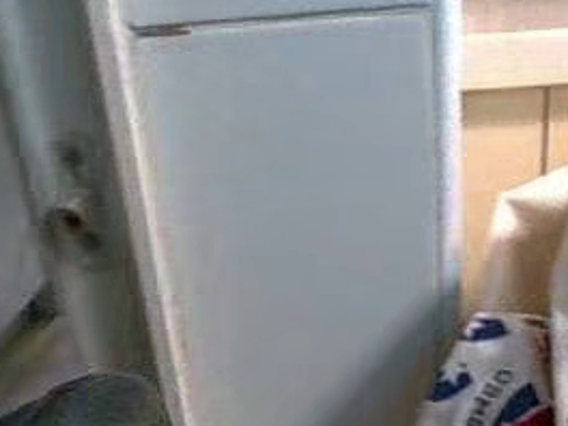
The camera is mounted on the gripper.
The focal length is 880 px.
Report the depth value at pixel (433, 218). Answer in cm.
about 38.2 cm
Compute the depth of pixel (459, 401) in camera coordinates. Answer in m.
about 0.326 m
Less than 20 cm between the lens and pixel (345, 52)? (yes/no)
no
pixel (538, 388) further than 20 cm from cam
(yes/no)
yes
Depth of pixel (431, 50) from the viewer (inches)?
about 13.9 in
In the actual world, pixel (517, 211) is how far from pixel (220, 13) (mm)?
about 147 mm
